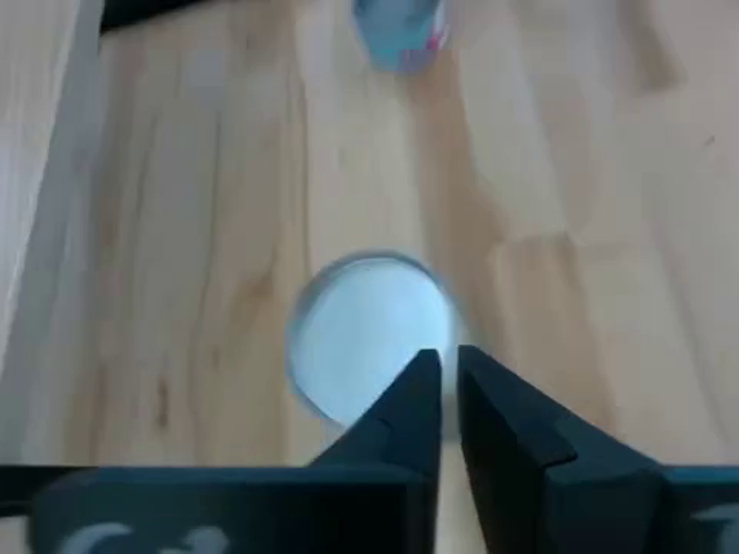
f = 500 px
Input: How far away from the viewer does the spot at pixel x=116, y=186 sit (centimeters)?
Output: 38.8 centimetres
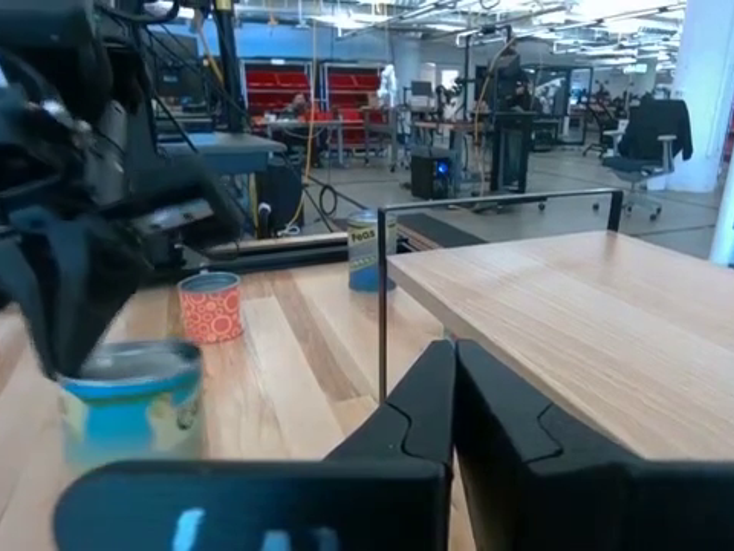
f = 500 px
Input: How far away from the viewer does the spot at pixel x=277, y=94 sit (centimeters)?
Output: 456.1 centimetres
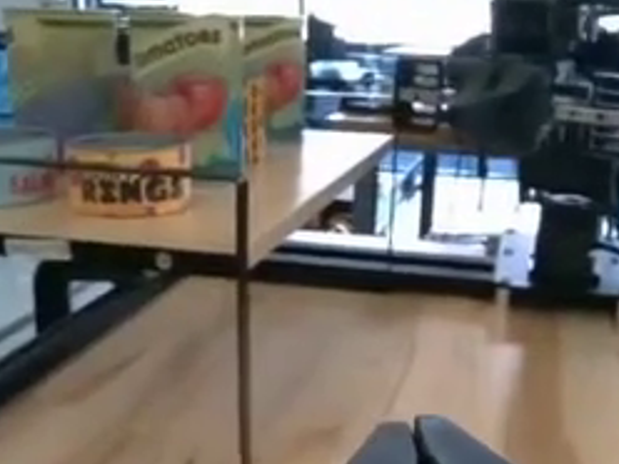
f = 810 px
Input: How far away from the viewer does the spot at pixel x=250, y=118 sit (centimeters)?
Output: 55.7 centimetres
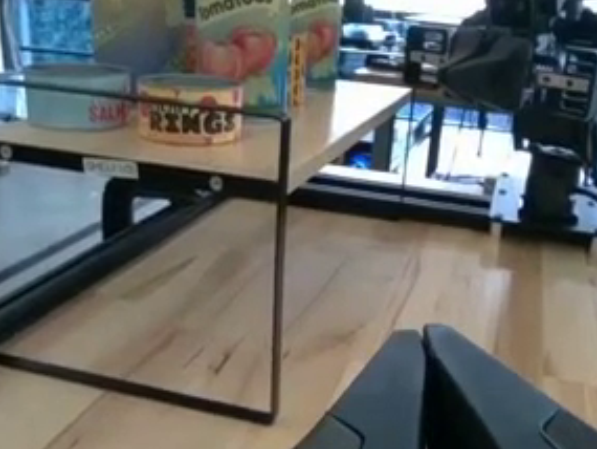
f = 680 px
Input: How far away from the viewer does the spot at pixel x=151, y=246 sit (centimeters)?
Output: 64.4 centimetres
